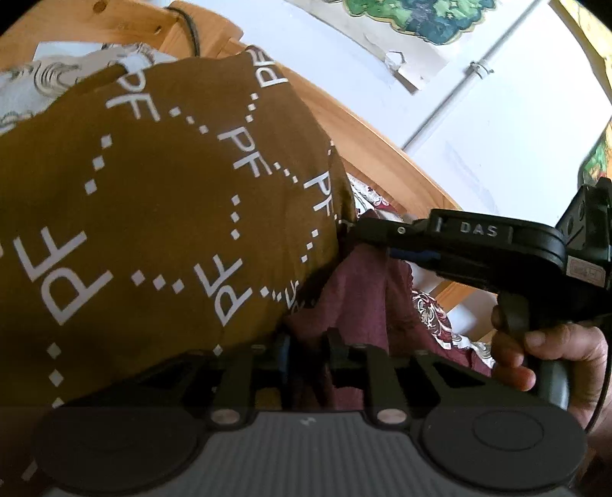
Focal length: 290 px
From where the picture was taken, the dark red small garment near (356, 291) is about 7 in away.
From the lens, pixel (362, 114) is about 13 in away.
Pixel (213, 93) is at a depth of 5 in.
